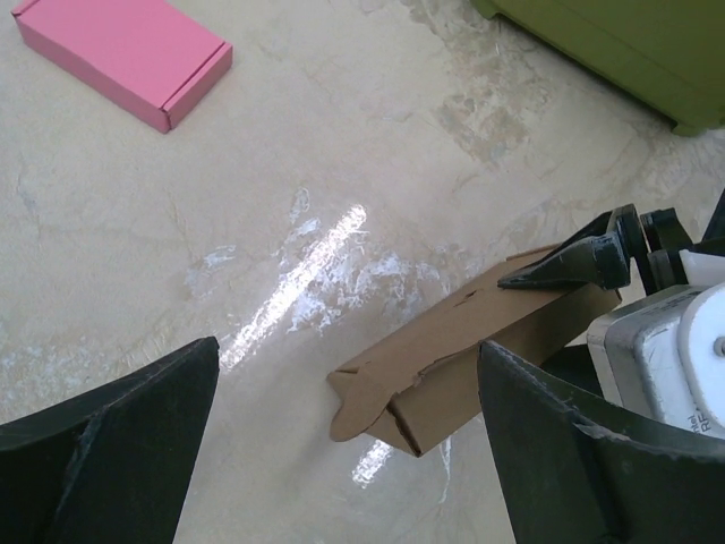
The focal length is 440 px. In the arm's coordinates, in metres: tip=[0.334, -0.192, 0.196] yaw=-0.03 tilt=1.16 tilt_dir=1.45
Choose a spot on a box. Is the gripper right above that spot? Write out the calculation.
Box: pixel (139, 51)
Going straight down, the gripper lands at: (303, 384)
Offset right in the picture ≈ -0.136 m
Offset up in the picture ≈ 0.237 m
Picture right, in the arm's axes = (cos(yaw), sin(yaw)) = (cos(-0.03), sin(-0.03)) = (1.000, -0.030)
Picture up, in the arm's axes = (-sin(yaw), cos(yaw)) = (0.030, 1.000)
Move = offset right · picture right + offset up · picture up = -0.136 · (1.000, -0.030) + 0.237 · (0.030, 1.000) = (-0.129, 0.241) m
Target = tip + move = (0.334, -0.192) + (-0.129, 0.241) = (0.205, 0.049) m
Distance to move = √((-0.129)² + 0.241²) = 0.273 m
Lined up (within 0.02 m)? 0.273 ≥ 0.02, so no
